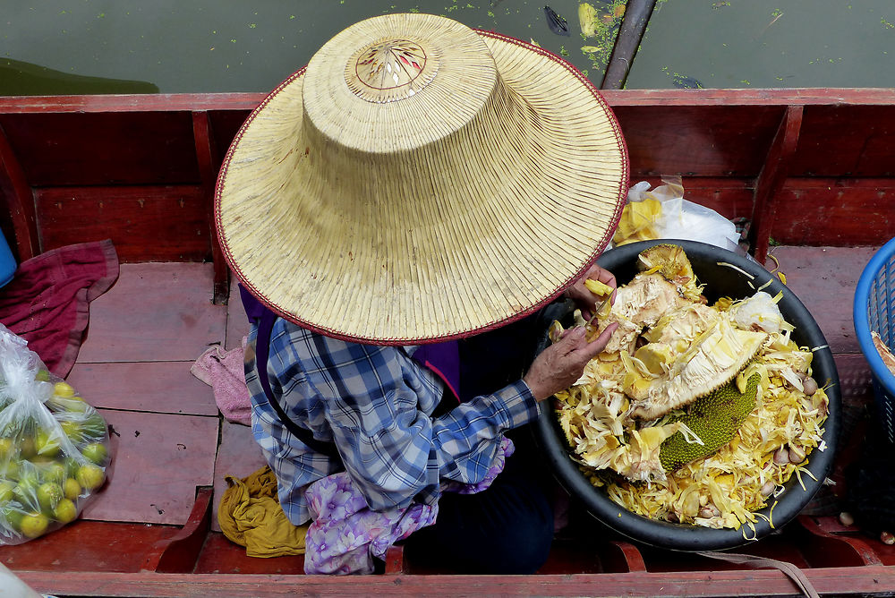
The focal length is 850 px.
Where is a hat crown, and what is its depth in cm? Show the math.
Position in the image: (398, 83)
Edges: (303, 103), (493, 64)
Size in pixels = √((493 − 303)² + (103 − 64)²) = 194 px
Real size ≈ 20.3 cm
Distance from the camera = focal length × real size ÷ size in pixels = 850 × 20.3 ÷ 194 = 88.9 cm
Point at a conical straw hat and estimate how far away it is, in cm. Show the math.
Position in the image: (419, 182)
Edges: (218, 221), (623, 142)
Size in pixels = √((623 − 218)² + (221 − 142)²) = 413 px
Real size ≈ 45.4 cm
Distance from the camera = focal length × real size ÷ size in pixels = 850 × 45.4 ÷ 413 = 93.4 cm
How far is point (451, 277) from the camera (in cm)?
94.0
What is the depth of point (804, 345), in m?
1.282
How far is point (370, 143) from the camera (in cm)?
87.1
